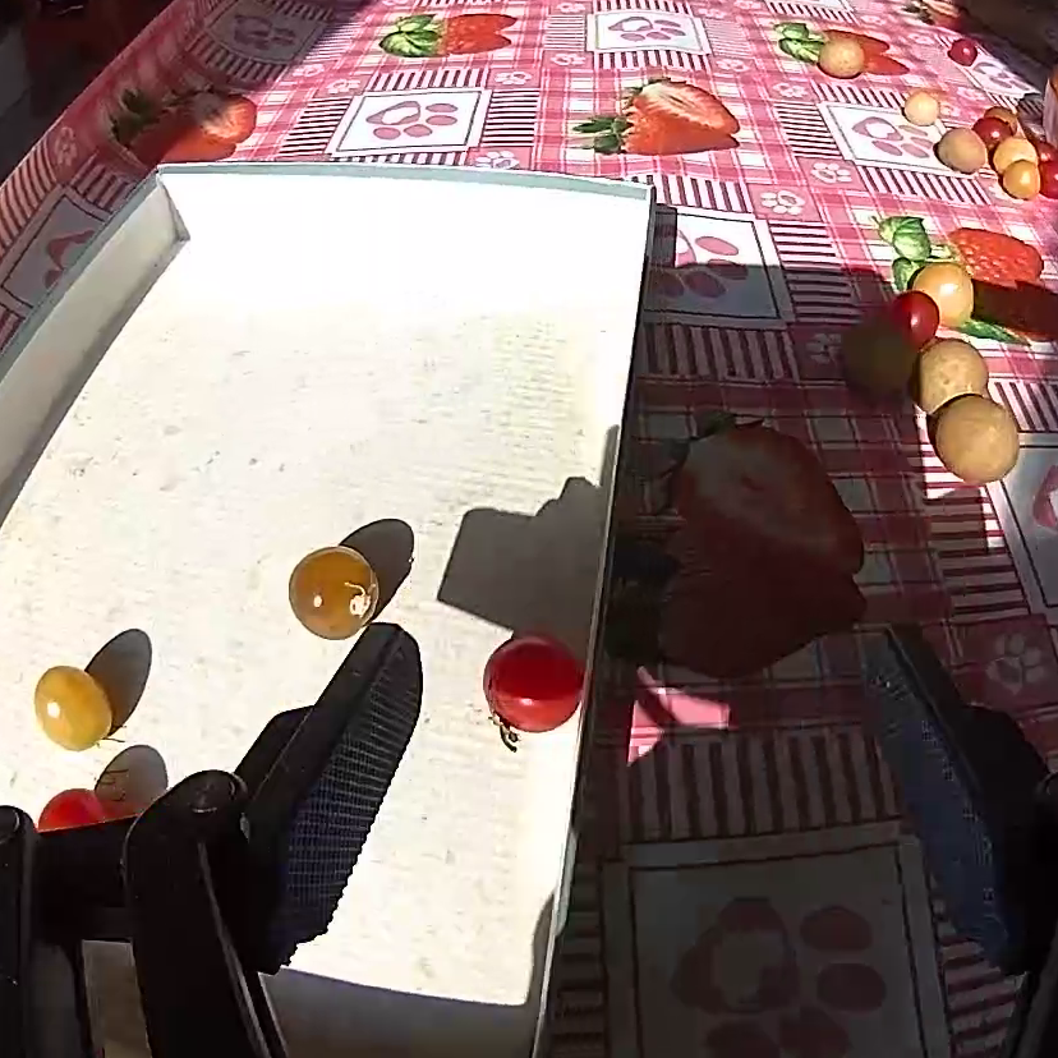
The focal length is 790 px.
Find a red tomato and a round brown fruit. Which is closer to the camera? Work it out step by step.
Red tomato: pixel (533, 682), depth ≈ 16.3 cm
Round brown fruit: pixel (973, 435), depth ≈ 22.4 cm
Comparison: 16.3 < 22.4
Closer to the camera: red tomato
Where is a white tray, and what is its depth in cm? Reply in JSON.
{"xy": [277, 359], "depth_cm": 24.4}
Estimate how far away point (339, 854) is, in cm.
7.9
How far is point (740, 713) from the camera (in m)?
0.183
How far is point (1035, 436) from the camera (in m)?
0.250
